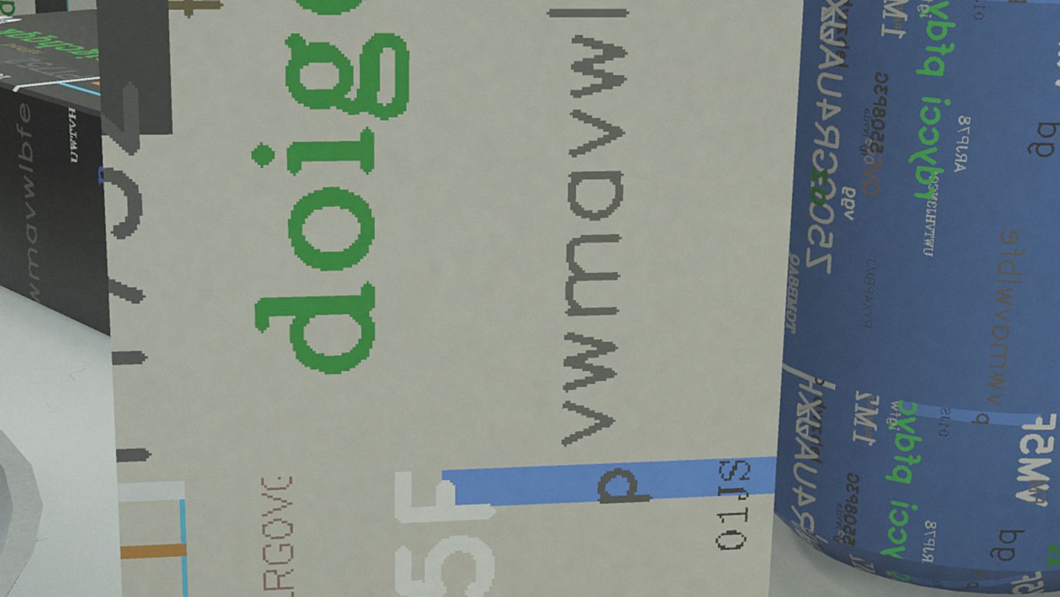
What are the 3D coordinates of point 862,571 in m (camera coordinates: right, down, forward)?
(0.045, 0.037, 0.257)

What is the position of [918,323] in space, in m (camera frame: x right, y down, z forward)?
(0.048, 0.003, 0.238)

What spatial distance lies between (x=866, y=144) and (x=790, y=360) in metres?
0.033

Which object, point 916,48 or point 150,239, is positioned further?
point 916,48

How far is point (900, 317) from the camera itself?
23.9 cm

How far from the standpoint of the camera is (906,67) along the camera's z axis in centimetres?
23.1

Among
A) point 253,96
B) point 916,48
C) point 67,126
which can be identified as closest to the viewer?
point 253,96

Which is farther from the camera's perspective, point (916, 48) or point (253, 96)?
point (916, 48)

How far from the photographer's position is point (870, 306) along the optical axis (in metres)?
0.241

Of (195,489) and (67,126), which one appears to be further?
(67,126)

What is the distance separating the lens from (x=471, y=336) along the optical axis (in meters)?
0.184

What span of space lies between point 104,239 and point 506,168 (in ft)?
0.594

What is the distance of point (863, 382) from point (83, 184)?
0.164 meters

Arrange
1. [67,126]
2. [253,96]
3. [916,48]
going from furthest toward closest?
[67,126] → [916,48] → [253,96]

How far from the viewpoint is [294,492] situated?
0.610 feet

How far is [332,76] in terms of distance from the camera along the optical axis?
0.175 m

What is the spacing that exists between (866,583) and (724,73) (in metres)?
0.097

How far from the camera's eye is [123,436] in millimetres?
181

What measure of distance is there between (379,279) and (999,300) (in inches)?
3.51

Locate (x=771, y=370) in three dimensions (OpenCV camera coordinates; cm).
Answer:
(2.4, 0.7, 19.0)

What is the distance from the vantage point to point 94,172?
343 millimetres

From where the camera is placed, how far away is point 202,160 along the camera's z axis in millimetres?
175

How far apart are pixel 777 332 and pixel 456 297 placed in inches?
1.27
